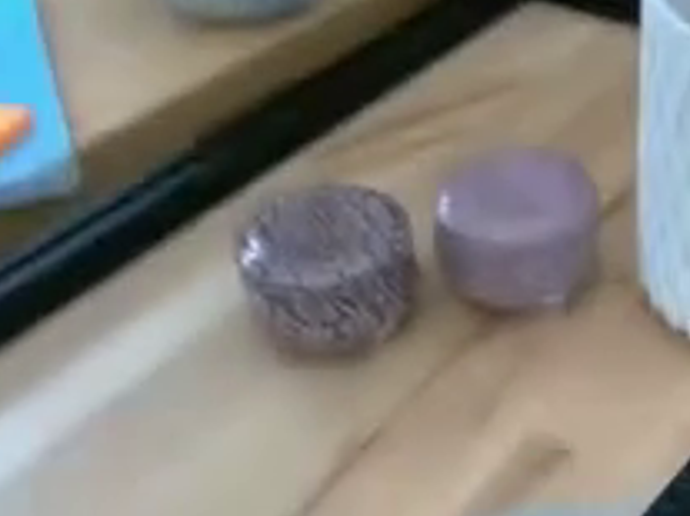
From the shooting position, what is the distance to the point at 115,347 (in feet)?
1.379

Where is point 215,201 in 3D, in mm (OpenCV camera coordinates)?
(-51, -24, 488)

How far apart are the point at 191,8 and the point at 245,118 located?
0.112m

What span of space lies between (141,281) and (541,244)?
16.2 cm

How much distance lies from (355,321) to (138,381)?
7.9cm

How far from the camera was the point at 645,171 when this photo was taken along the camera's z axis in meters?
0.367

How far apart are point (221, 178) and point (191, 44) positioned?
13.4 centimetres

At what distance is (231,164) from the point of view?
49.4cm

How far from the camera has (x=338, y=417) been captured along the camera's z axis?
374 millimetres

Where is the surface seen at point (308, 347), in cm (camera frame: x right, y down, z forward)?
(-1.1, 3.2, 39.4)

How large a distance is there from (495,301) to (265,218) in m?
0.086

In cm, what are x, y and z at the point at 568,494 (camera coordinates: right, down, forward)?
(6.9, 7.4, 33.2)

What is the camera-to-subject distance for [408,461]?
35.4cm

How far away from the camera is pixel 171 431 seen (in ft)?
1.254

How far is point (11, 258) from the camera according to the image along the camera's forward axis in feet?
1.453

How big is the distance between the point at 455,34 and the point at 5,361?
0.939 feet

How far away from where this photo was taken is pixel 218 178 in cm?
48.9

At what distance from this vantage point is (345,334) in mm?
384
